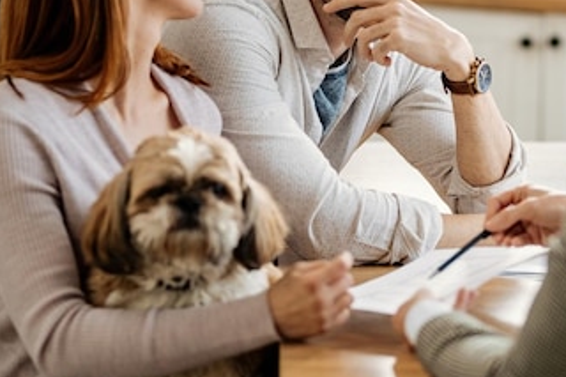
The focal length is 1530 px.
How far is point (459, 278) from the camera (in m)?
1.935
